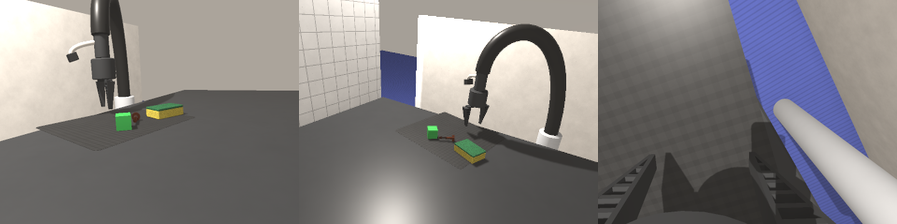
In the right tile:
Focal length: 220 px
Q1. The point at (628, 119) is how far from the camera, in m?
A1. Approximately 0.165 metres.

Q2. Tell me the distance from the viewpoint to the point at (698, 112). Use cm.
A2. Approximately 17.1 centimetres.

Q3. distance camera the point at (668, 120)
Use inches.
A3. Approximately 6.7 inches.

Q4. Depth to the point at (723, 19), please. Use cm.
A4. Approximately 15.5 centimetres.

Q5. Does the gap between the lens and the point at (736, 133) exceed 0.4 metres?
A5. No.

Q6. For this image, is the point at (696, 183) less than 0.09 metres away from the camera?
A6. No.

